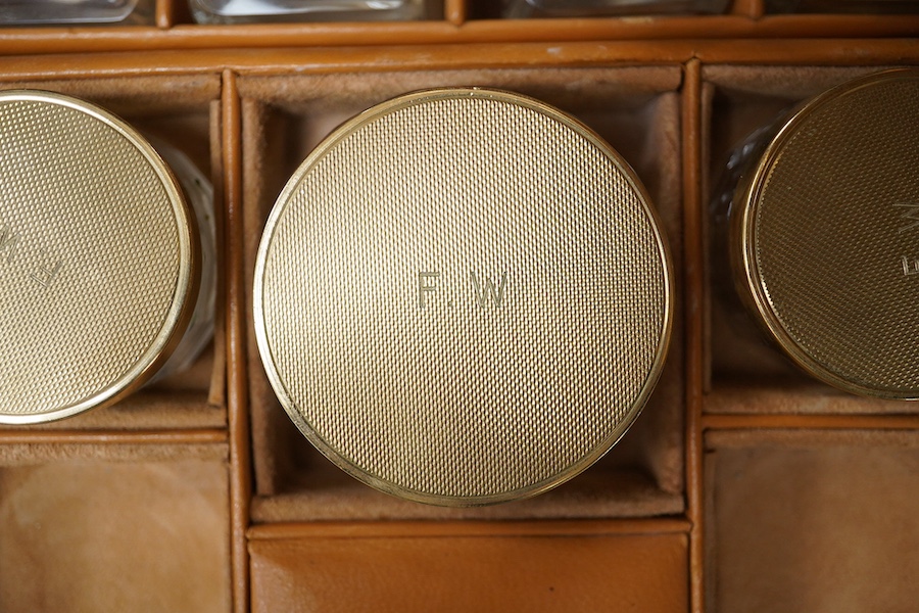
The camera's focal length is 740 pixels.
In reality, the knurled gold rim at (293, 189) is 75 mm wide.
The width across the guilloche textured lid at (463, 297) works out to 74 mm.
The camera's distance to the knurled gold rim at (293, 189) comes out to 133 mm.
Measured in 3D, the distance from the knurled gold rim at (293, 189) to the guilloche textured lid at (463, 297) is 36 mm.
